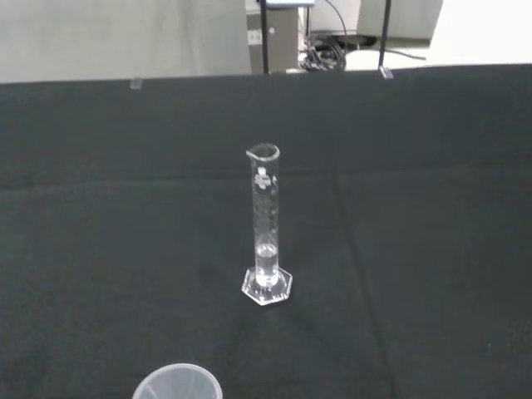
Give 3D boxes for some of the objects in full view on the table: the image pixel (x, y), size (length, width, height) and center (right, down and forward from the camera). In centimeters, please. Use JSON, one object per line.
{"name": "glass graduated cylinder", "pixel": [265, 189], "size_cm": [2.5, 0.9, 16.8], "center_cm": [0.0, 4.5, 54.7]}

